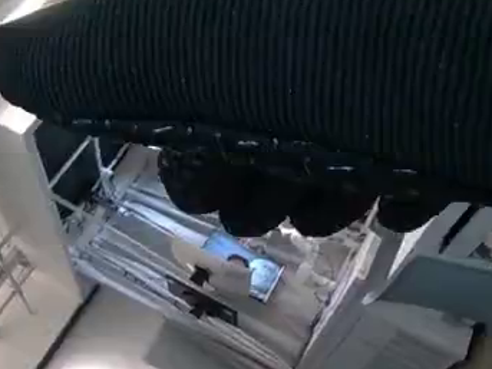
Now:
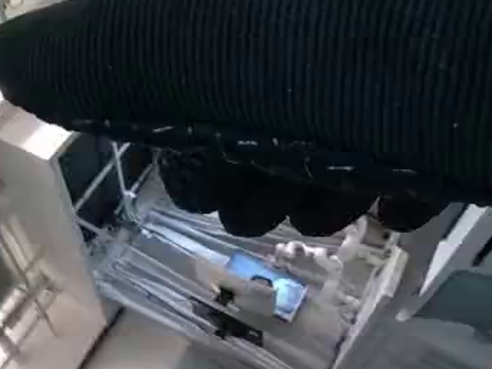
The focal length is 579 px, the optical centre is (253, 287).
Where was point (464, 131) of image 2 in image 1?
on the gripper
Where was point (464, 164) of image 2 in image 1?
on the gripper
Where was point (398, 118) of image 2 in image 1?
on the gripper
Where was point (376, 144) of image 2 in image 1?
on the gripper
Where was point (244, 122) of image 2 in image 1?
on the gripper
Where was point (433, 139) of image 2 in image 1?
on the gripper
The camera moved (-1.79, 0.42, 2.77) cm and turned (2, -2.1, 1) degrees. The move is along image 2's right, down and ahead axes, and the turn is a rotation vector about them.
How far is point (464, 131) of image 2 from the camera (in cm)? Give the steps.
Same point in image 1: it moves with the camera, so can't triangulate
Estimated depth ≈ 6.5 cm
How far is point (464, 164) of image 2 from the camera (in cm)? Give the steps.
Same point in image 1: it moves with the camera, so can't triangulate
Estimated depth ≈ 6.8 cm
